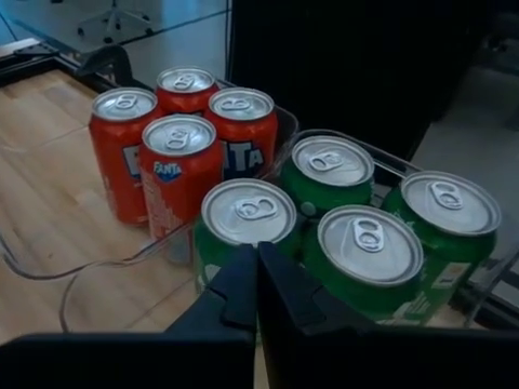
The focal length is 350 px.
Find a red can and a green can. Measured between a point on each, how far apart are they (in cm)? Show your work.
Red can: pixel (124, 107), depth ≈ 29.5 cm
Green can: pixel (362, 247), depth ≈ 18.8 cm
Offset across the image ≈ 18.6 cm
Depth offset = 29.5 - 18.8 = 10.7 cm
Straight-line distance = sqrt(offset across the image^2 + depth offset^2) = sqrt(18.6^2 + 10.7^2) = 21.5 cm
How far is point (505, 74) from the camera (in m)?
2.448
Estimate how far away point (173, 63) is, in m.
2.615
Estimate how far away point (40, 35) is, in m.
2.927
